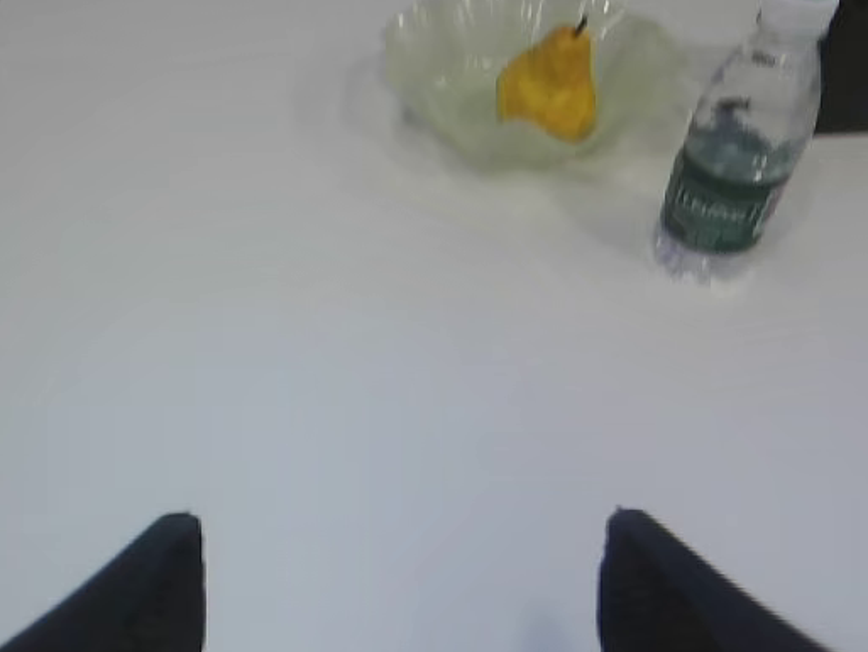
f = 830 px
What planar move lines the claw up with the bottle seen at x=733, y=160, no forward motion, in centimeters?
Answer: right by 17.7 and up by 0.9
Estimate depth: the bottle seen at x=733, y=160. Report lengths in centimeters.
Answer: 43.9
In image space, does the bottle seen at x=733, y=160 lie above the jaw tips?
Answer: yes
